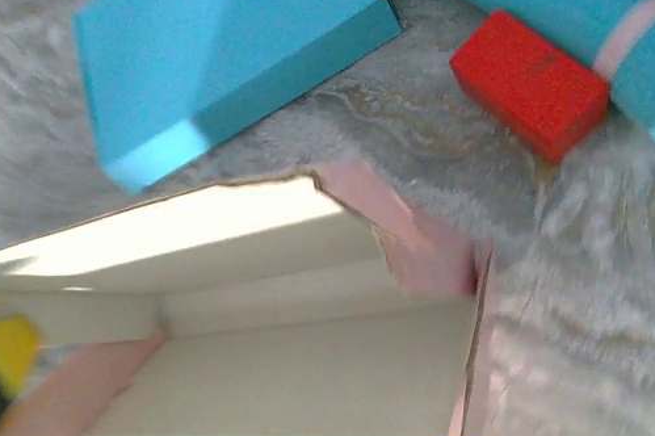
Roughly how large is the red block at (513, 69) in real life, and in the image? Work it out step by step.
True size ≈ 6.4 cm
Edge pixels: (473, 35), (589, 132)
Size in the image = √((589 − 473)² + (132 − 35)²) = 151 px
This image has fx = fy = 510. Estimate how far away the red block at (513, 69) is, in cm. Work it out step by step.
Distance = focal length × true size / size in the image = 510 × 6.4 / 151 = 21.6 cm
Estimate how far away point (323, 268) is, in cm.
25.6
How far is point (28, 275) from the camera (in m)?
0.19
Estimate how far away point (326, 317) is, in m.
0.26
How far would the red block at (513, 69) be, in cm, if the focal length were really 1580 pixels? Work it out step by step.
Distance = focal length × true size / size in the image = 1580 × 6.4 / 151 = 67.0 cm
